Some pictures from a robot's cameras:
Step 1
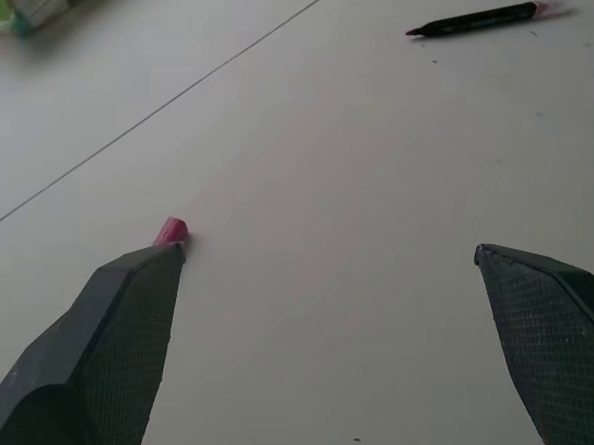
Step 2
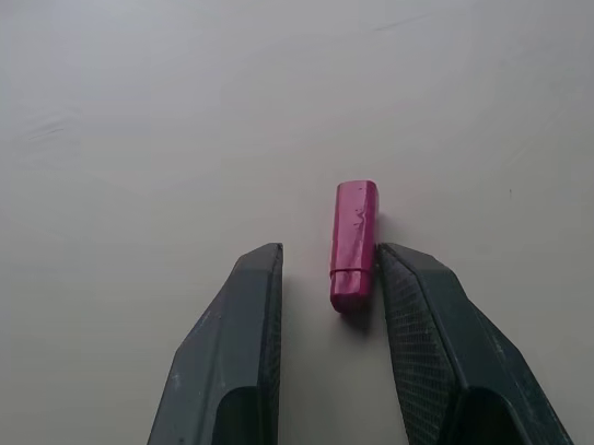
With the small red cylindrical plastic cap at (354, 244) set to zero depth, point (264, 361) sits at -3.9 cm.
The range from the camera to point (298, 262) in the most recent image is 10.6 cm.
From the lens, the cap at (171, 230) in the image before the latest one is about 19.9 cm away.
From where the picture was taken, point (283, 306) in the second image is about 10.1 cm away.
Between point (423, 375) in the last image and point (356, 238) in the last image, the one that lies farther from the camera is point (356, 238) in the last image.
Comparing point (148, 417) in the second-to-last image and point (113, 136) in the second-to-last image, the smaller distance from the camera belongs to point (148, 417) in the second-to-last image.
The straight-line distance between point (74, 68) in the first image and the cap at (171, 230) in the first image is 16.5 cm.
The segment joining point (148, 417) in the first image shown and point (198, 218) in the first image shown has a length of 13.8 cm.
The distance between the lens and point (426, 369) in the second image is 7.0 cm.
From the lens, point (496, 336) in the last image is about 6.6 cm away.
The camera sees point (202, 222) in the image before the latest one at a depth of 20.3 cm.
